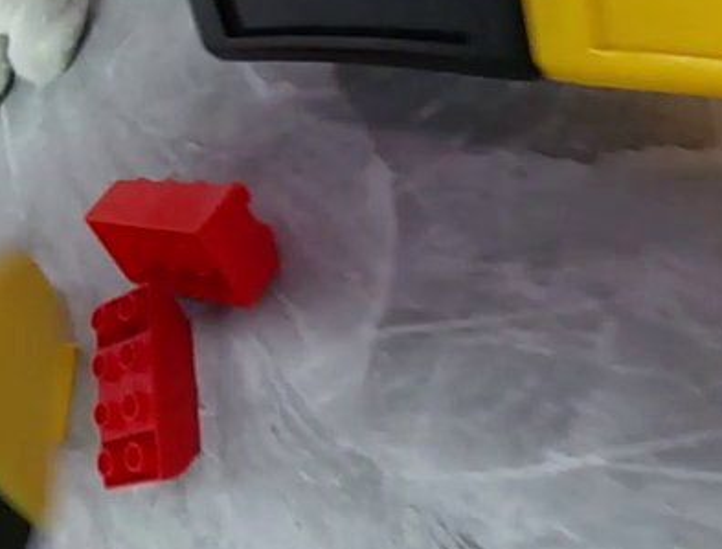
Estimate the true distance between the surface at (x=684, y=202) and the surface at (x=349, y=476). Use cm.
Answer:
roughly 11.2 cm
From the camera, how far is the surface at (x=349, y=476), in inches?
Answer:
8.1 in.
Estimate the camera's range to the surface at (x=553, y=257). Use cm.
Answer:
18.6 cm or so.
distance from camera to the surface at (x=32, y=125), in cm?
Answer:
Roughly 36.8 cm from the viewpoint.
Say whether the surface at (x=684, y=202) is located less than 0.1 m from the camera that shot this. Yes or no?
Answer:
no
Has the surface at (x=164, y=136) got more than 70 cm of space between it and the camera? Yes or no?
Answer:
no
